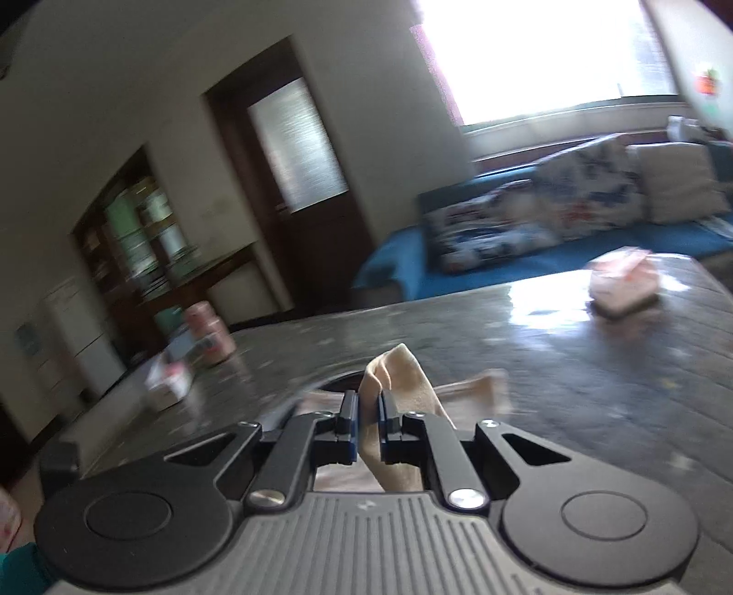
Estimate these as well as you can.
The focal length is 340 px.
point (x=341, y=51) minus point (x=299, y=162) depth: -80 centimeters
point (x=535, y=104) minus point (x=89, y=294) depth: -134 centimeters
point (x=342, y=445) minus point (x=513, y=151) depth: -184 centimeters
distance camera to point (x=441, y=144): 182 centimeters
